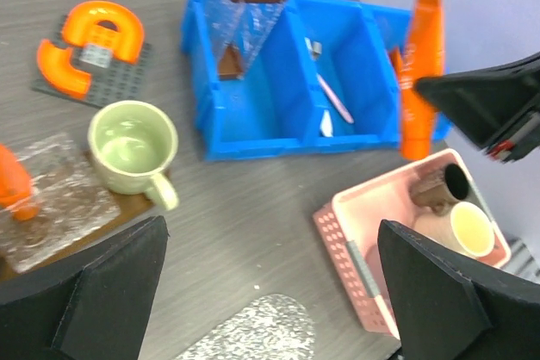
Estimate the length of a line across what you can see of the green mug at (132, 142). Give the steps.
True span ≈ 10.5 cm
Edges: (132, 101), (133, 194)
Span in the image = √((133 - 132)² + (194 - 101)²) = 93 px
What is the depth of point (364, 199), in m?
0.637
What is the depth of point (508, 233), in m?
0.787
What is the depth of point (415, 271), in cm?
10.7
